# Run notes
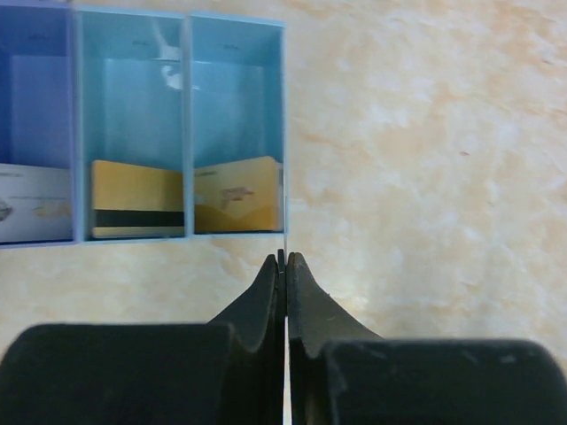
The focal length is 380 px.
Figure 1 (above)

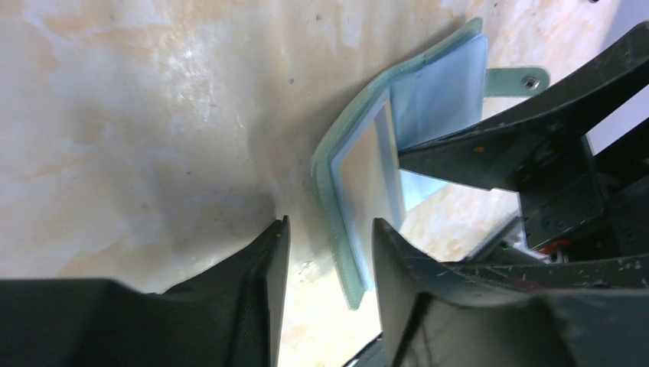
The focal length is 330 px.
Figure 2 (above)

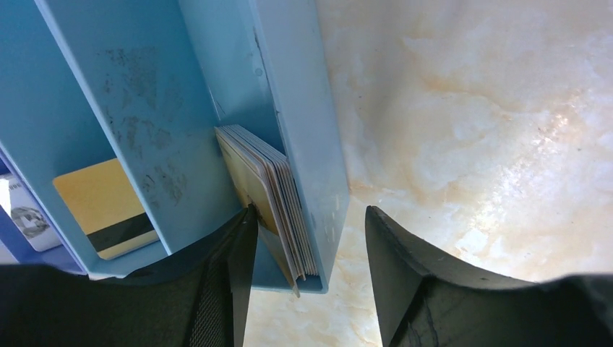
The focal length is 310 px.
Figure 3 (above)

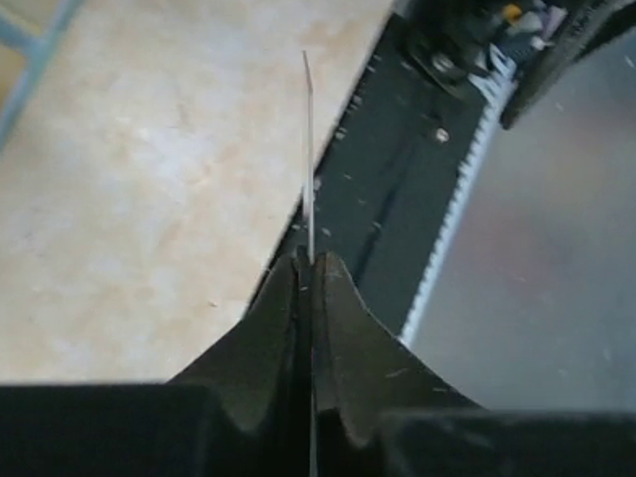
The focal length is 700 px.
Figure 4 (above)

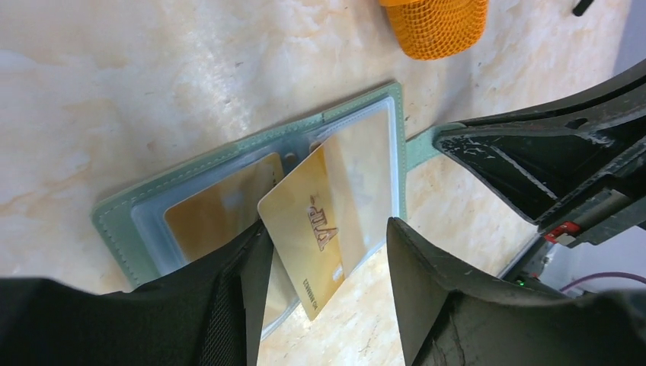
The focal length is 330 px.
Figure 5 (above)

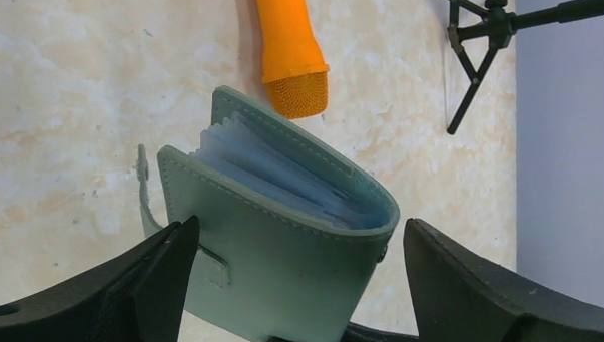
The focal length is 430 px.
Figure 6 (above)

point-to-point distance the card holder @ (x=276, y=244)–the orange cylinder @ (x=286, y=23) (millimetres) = 204
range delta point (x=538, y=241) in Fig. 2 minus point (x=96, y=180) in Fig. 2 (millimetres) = 77
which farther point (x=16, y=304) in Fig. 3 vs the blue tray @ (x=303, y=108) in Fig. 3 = blue tray @ (x=303, y=108) in Fig. 3
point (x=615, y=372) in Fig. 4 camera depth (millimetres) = 683
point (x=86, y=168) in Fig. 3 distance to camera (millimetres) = 155
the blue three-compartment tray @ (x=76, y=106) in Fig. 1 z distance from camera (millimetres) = 266
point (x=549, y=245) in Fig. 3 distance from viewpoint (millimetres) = 162
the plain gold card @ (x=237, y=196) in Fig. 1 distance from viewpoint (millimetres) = 305
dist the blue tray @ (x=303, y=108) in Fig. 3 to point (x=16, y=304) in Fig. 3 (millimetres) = 97
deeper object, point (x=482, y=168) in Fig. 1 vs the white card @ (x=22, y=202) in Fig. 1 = point (x=482, y=168) in Fig. 1
